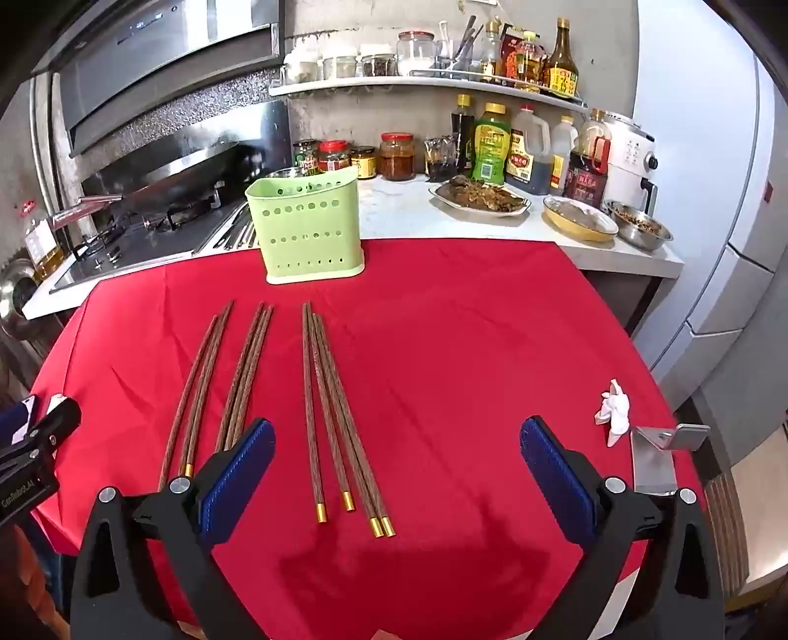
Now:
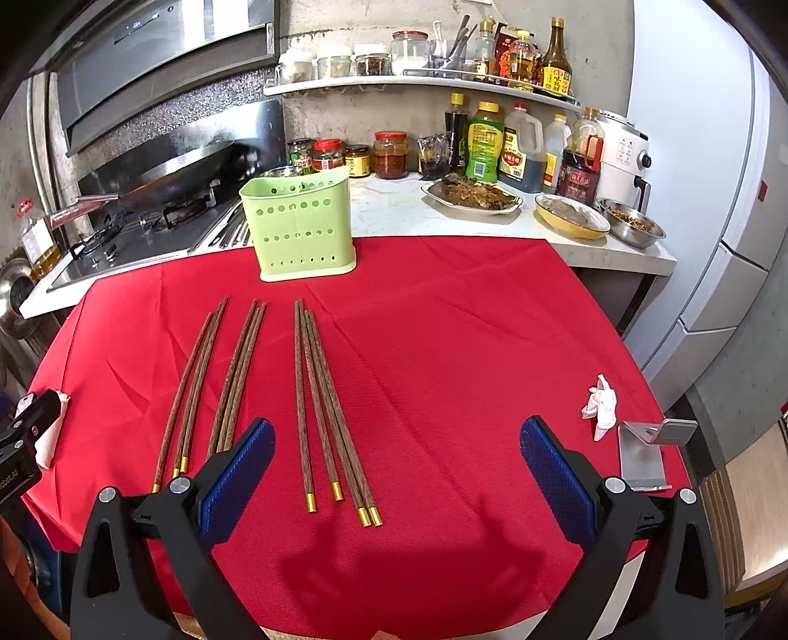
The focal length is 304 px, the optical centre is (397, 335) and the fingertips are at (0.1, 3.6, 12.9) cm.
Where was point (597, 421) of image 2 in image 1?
[610, 426]
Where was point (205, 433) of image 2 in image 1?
[210, 441]
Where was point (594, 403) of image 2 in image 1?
[607, 409]
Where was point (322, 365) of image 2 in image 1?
[331, 370]
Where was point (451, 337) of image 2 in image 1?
[463, 343]
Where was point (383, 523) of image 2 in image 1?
[395, 533]
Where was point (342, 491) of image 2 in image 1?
[353, 501]
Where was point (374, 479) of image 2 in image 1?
[386, 490]
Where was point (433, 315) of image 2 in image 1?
[443, 320]
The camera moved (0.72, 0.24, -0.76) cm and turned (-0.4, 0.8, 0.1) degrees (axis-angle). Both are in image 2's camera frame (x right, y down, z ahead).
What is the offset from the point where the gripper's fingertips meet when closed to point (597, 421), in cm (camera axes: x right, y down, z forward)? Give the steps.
In image 1: (610, 426)
Lens distortion: too large to triangulate
Estimated depth: about 25.3 cm
Right of the camera: about 20.4 cm
Down from the camera: about 8.8 cm
From the fingertips = (right, down, depth) - fingertips = (20.4, 8.8, 25.3) - (0.1, 3.6, 12.9) = (20.3, 5.2, 12.4) cm
Between the fingers? no
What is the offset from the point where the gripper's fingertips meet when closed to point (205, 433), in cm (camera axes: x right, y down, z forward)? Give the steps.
In image 1: (210, 441)
Lens distortion: too large to triangulate
Estimated depth: about 23.9 cm
Right of the camera: about -18.5 cm
Down from the camera: about 9.5 cm
From the fingertips = (right, down, depth) - fingertips = (-18.5, 9.5, 23.9) - (0.1, 3.6, 12.9) = (-18.6, 5.9, 11.0) cm
Between the fingers? no
